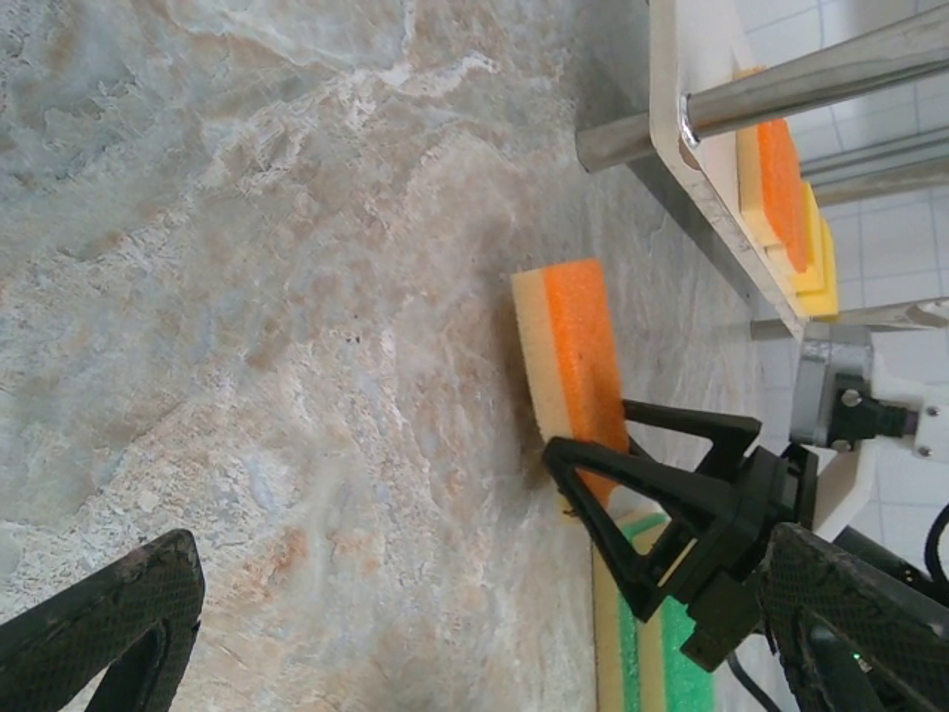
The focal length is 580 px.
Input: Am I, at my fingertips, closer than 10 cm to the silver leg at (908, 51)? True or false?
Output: false
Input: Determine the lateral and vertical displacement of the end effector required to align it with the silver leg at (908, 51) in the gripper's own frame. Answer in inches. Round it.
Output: Shift 8 in to the right and 3 in up.
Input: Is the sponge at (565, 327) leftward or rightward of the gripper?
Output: Right, as far as I can tell.
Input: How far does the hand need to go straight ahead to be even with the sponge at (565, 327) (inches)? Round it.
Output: 6 in along the approach axis.
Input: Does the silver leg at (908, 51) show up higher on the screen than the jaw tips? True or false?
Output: True.
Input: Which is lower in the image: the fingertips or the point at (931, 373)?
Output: The fingertips are lower in the image.
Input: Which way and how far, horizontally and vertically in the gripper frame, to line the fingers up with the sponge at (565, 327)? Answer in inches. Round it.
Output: To center the sponge at (565, 327) on the tool axis, the gripper moves 1 in to the right and 1 in down.
